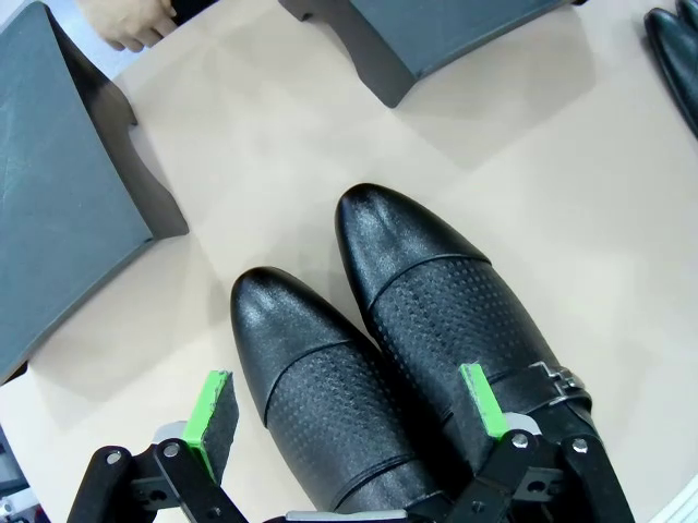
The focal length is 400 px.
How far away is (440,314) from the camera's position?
7.71 inches

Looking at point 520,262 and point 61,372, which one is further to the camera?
point 61,372

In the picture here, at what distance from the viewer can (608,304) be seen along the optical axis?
0.782 ft

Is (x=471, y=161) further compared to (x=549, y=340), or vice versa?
(x=471, y=161)

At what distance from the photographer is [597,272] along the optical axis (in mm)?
242

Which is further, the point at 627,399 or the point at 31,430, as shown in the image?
the point at 31,430

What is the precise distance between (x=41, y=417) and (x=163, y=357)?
0.546ft

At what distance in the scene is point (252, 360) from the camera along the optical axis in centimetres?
22.2

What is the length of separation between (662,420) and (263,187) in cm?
35.5

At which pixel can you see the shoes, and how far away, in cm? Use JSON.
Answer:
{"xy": [436, 316], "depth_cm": 19.6}

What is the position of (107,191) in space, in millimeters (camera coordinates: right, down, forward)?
(-147, -47, 207)

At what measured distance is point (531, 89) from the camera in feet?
0.864

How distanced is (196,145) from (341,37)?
13.7cm

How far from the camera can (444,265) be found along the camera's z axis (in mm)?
209

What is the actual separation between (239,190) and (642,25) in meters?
0.421

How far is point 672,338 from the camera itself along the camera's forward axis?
22.8 cm

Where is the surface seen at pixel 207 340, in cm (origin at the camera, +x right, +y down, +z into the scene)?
(-9.9, 5.1, 26.3)

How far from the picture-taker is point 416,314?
20.0 cm
